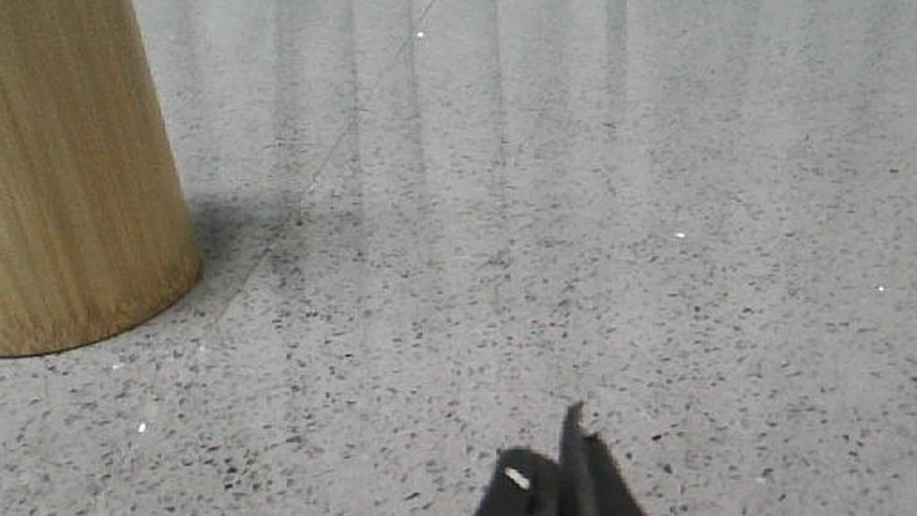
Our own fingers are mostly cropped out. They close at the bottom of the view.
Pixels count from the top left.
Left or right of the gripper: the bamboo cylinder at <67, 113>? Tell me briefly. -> My answer: left.
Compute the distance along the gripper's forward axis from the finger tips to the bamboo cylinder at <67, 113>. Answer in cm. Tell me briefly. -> About 14.0 centimetres.
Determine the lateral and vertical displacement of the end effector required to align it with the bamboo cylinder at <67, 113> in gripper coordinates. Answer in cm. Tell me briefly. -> Move the gripper 13.1 centimetres left and 2.7 centimetres up.
